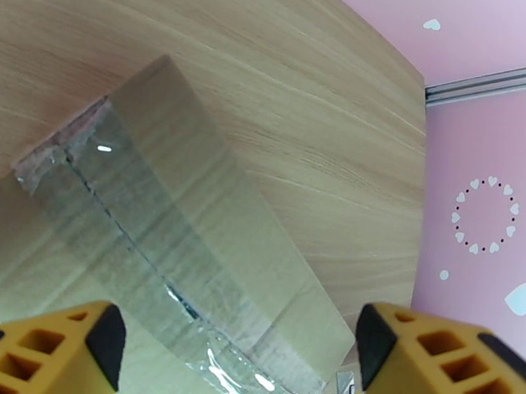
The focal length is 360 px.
Projected onto the approach axis, the distance from the fingertips to the express box @ (148, 224) comes to 0.053 m.
To grasp the express box @ (148, 224), the jaws have to slide left.
